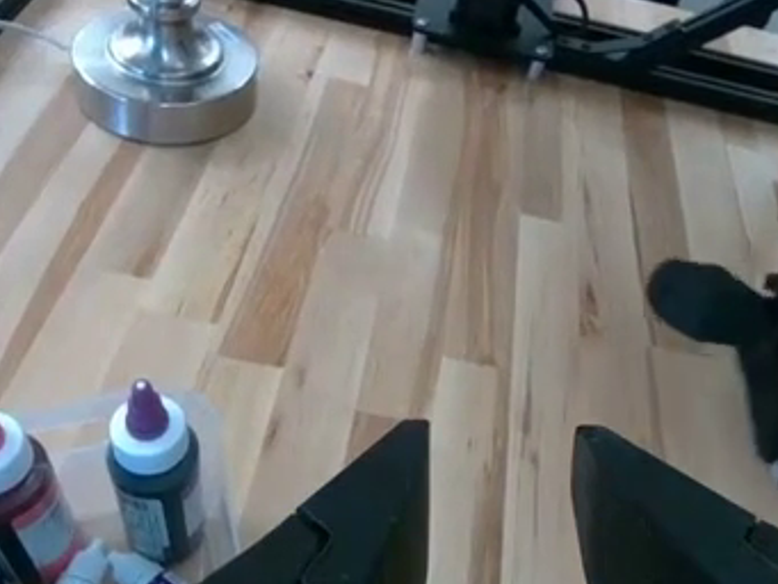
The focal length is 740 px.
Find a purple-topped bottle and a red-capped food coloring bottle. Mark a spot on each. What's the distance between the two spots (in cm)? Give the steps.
Purple-topped bottle: at (151, 436), depth ~ 27.8 cm
Red-capped food coloring bottle: at (3, 493), depth ~ 26.4 cm
Gap across the image ~ 5.2 cm
Depth gap = 27.8 - 26.4 = 1.4 cm
Total distance = sqrt(gap across the image**2 + depth gap**2) = sqrt(5.2**2 + 1.4**2) = 5.4 cm
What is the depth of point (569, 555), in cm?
39.3
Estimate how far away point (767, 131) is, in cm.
71.1
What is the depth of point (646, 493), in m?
0.081
